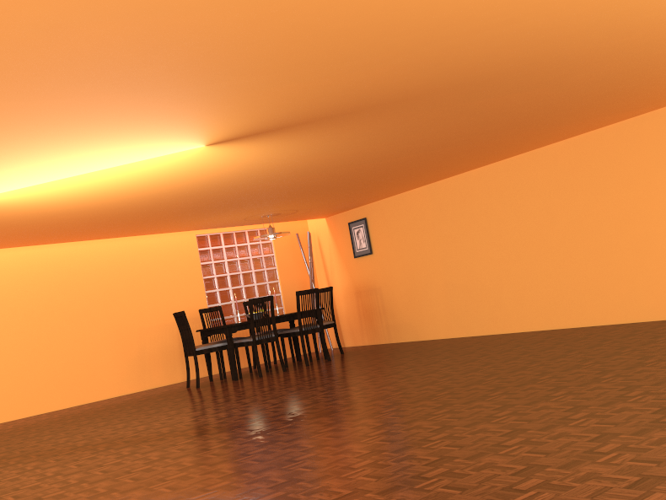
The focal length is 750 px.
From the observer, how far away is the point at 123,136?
4053 mm

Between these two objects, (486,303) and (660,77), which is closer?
(660,77)

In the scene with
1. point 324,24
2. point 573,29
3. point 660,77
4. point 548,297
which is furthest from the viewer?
point 548,297

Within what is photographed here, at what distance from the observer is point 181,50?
2935 mm

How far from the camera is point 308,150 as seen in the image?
208 inches

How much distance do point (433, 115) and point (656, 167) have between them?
2.37 meters

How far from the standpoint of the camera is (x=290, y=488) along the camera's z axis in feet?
9.02

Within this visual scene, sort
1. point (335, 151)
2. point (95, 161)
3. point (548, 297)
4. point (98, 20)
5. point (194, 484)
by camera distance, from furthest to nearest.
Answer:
point (548, 297) → point (335, 151) → point (95, 161) → point (194, 484) → point (98, 20)

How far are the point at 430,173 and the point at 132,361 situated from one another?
3968mm

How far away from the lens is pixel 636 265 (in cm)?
631

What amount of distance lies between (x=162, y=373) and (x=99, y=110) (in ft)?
18.5

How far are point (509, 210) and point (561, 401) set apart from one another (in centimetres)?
411

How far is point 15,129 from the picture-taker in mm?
3603

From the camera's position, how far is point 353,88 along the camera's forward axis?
3880 mm

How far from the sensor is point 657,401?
3086 millimetres

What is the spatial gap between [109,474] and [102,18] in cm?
225

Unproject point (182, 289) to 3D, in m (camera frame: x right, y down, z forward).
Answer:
(-1.80, 0.48, 9.00)

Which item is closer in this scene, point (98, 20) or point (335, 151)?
point (98, 20)

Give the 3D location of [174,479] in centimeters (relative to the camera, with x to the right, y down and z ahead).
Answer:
(-69, 101, 330)

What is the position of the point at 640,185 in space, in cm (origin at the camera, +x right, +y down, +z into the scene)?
(258, -54, 622)

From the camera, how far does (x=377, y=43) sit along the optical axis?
3.24 meters

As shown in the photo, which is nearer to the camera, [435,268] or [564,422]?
[564,422]

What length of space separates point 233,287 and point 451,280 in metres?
2.85
